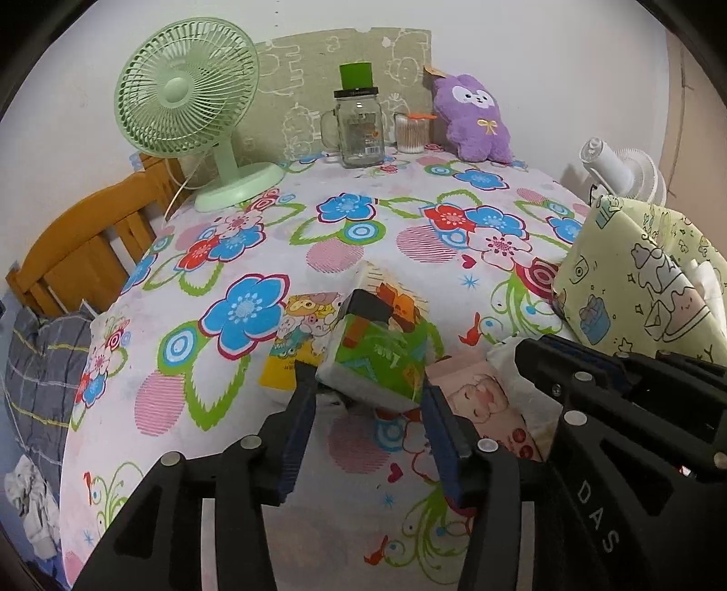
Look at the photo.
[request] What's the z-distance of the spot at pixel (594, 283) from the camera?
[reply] 13.4 cm.
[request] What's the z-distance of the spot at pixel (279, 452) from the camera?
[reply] 7.3 cm.
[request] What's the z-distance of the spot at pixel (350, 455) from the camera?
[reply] 13.5 cm.
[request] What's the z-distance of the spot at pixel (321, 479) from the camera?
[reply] 12.6 cm.
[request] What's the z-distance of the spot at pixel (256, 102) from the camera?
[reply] 39.6 cm.
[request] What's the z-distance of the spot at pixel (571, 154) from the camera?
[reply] 55.3 cm.
